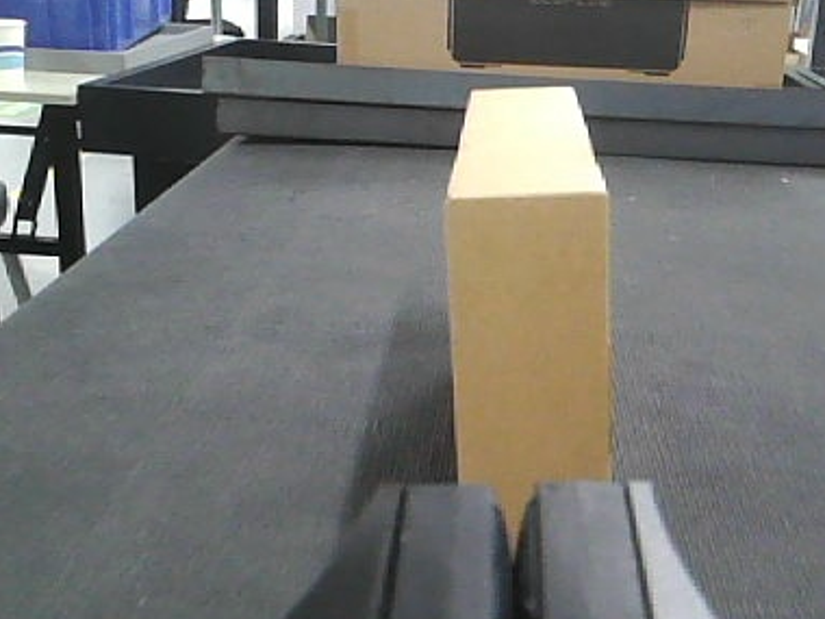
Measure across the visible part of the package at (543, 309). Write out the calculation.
Physical size ≈ 5.3 cm
Endpoints: (451, 311), (612, 309)
Apparent size = √((612 − 451)² + (311 − 309)²) = 161 px
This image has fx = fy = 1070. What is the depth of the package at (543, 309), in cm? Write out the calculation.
Distance from the camera = focal length × physical size ÷ apparent size = 1070 × 5.3 ÷ 161 = 35.2 cm
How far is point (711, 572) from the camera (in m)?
0.413
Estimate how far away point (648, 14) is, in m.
1.093
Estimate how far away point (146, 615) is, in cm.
37.0
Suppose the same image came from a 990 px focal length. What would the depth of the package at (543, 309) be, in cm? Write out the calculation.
Distance from the camera = focal length × physical size ÷ apparent size = 990 × 5.3 ÷ 161 = 32.6 cm
